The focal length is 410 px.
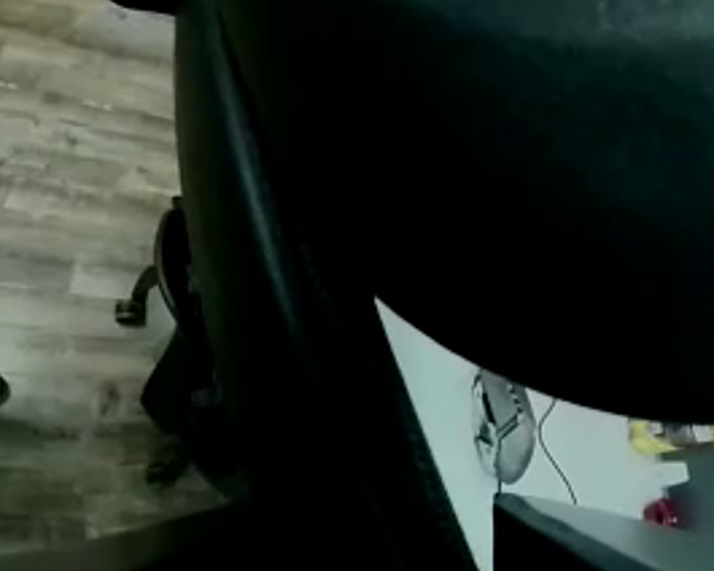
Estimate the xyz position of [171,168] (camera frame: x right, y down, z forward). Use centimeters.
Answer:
(-56.0, -35.0, 115.9)

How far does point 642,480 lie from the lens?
21.23 inches

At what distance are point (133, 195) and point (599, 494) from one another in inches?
49.65

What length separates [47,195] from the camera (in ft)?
3.095

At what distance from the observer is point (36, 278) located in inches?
34.31

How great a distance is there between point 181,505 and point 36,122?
1101 mm

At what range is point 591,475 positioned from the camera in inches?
18.78

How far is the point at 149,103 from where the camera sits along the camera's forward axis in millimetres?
1186

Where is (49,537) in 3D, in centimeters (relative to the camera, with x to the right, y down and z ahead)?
(-67.9, 53.4, 69.6)

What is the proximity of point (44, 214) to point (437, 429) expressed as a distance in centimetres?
109.4

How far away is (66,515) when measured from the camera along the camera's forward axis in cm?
73.4

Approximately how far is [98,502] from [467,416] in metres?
0.871

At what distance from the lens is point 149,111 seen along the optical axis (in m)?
1.178

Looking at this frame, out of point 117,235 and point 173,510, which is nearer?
point 173,510

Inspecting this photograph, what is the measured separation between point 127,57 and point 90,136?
357mm

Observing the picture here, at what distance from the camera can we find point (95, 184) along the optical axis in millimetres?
1023

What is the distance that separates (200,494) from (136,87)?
1.218 metres

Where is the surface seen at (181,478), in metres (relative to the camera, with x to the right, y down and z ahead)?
(-0.428, 0.458, 0.896)

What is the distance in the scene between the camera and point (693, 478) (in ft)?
1.667
